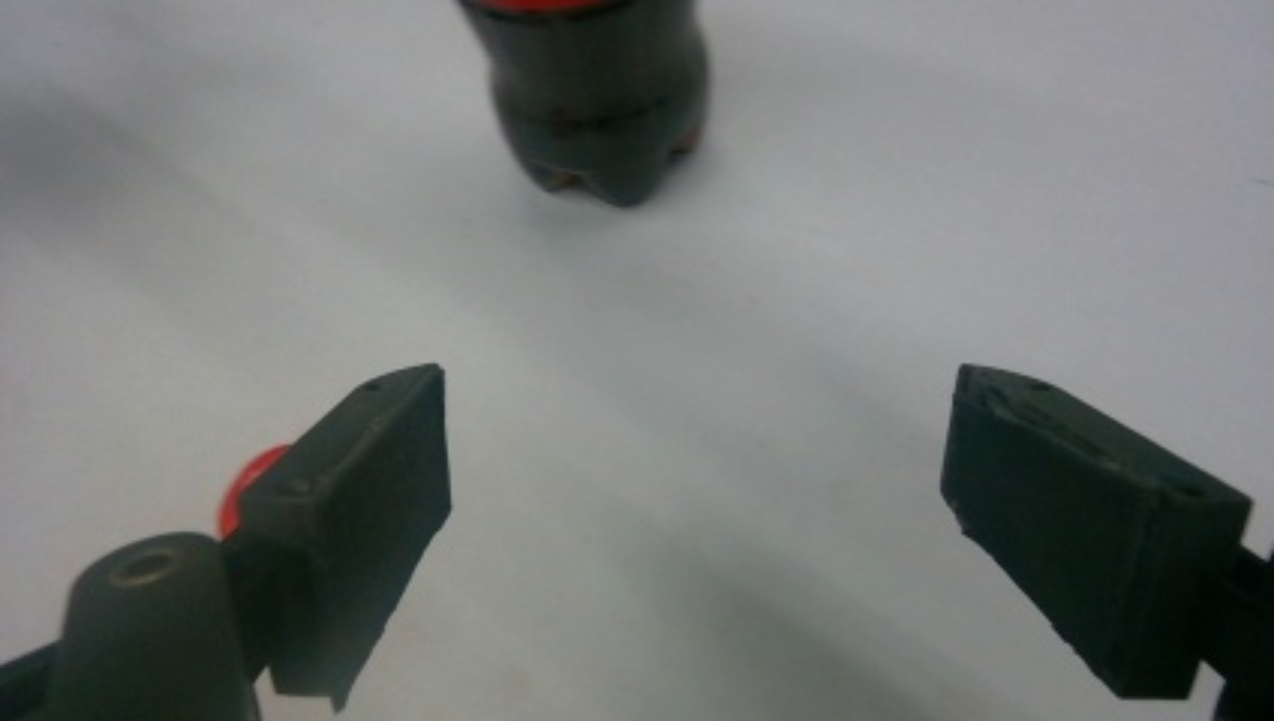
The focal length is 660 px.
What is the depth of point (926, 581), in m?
0.13
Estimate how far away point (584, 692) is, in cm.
13.1
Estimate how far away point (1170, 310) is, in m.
0.15
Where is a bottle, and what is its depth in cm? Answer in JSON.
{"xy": [599, 61], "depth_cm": 14.8}
